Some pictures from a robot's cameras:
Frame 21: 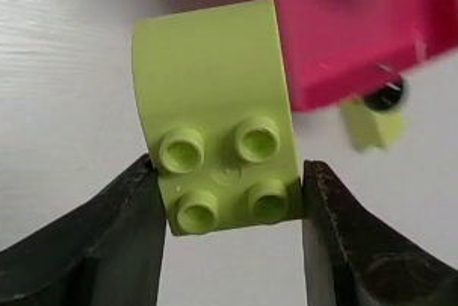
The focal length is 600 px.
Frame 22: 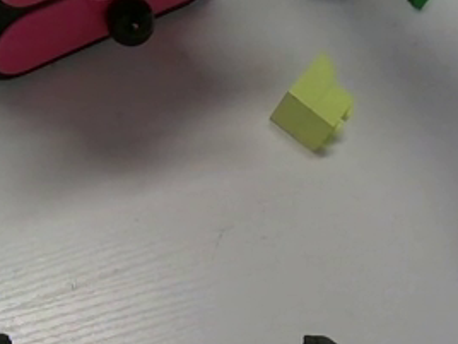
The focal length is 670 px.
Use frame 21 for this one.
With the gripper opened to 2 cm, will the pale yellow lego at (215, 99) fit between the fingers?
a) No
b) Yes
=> a
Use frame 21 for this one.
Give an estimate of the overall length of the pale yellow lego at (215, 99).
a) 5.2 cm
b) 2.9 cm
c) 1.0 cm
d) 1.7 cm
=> a
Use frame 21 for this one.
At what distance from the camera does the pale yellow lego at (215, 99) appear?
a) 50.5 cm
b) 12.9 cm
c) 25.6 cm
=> b
